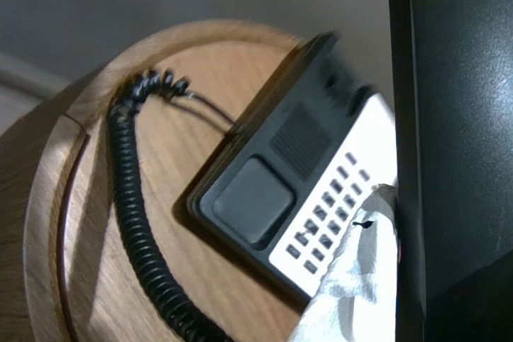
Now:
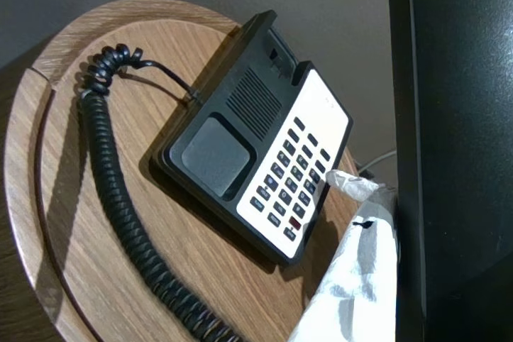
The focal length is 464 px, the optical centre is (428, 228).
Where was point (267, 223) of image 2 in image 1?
[302, 270]
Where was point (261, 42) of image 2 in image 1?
[318, 69]
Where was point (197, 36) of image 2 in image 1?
[253, 60]
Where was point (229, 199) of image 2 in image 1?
[262, 248]
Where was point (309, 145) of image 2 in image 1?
[360, 182]
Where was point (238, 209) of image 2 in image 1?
[271, 259]
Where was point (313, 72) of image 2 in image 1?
[374, 97]
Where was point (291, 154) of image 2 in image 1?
[338, 193]
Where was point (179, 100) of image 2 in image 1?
[225, 133]
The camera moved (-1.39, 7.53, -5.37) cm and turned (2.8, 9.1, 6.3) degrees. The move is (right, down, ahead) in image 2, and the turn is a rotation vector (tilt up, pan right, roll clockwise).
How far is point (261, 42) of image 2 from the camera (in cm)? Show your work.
Same point in image 1: (318, 69)
Lens distortion: small
With the camera's turn undone = (318, 69) rotated by (-2.8, -9.1, -6.3) degrees = (222, 104)
Disparity in y = 104 − 42 = 62 px
Pixels from centre = 104 − 228 = -124 px
Depth = (focal length × move down − pixels from centre × move ahead) ÷ disparity = (464 × 7.53 − (-124) × (-5.37)) ÷ 62 = (3493.92 − 665.88) ÷ 62 = 2828.04 ÷ 62 = 45.6 cm
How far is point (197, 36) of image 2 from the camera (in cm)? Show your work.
Same point in image 1: (253, 60)
Lens distortion: small
With the camera's turn undone = (253, 60) rotated by (-2.8, -9.1, -6.3) degrees = (149, 98)
Disparity in y = 98 − 36 = 62 px
Pixels from centre = 98 − 228 = -130 px
Depth = (focal length × move down − pixels from centre × move ahead) ÷ disparity = (464 × 7.53 − (-130) × (-5.37)) ÷ 62 = (3493.92 − 698.1) ÷ 62 = 2795.82 ÷ 62 = 45.1 cm
